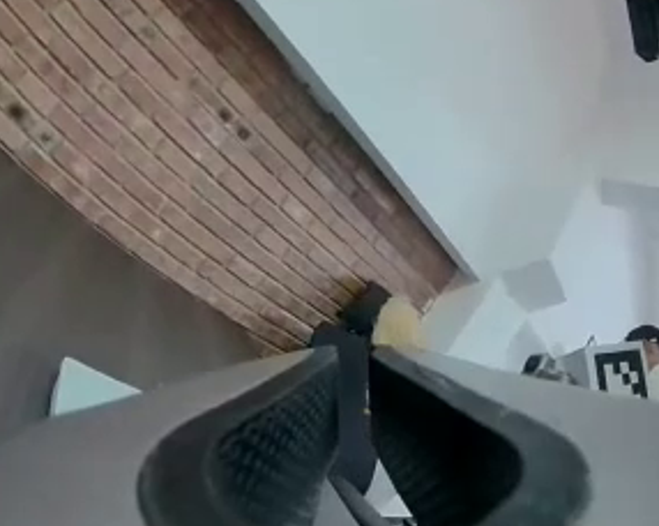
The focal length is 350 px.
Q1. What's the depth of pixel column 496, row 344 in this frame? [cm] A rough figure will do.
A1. 150 cm

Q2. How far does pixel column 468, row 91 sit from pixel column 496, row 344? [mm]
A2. 1104 mm

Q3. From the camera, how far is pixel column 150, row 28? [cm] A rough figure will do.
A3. 66 cm

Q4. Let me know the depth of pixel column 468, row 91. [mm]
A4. 1011 mm

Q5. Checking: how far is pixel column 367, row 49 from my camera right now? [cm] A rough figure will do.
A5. 80 cm

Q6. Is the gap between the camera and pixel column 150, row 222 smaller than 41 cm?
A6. no

